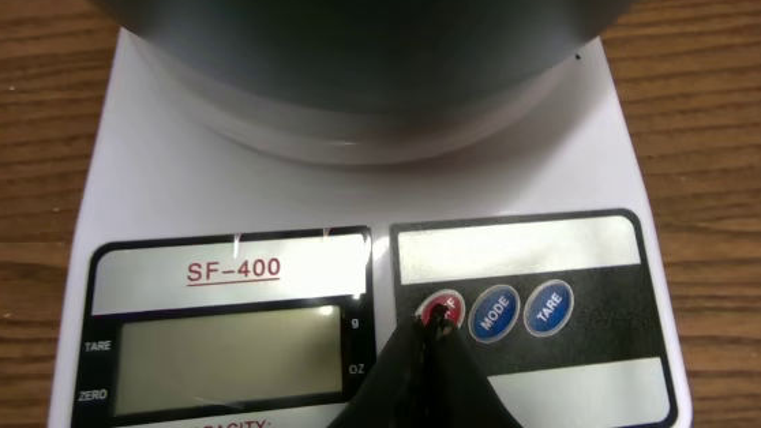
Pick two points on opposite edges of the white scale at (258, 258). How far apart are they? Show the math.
Physical span ≈ 15.0 cm
Edge pixels: (77, 229), (653, 229)
Span in pixels = 653 − 77 = 576 px
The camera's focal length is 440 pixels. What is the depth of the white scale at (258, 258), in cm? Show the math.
Distance = focal length × physical span / span in pixels = 440 × 15.0 / 576 = 11.5 cm
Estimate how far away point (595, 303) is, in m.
0.114
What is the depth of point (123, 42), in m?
0.131
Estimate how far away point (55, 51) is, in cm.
15.5
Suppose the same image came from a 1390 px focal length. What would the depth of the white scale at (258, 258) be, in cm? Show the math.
Distance = focal length × physical span / span in pixels = 1390 × 15.0 / 576 = 36.2 cm
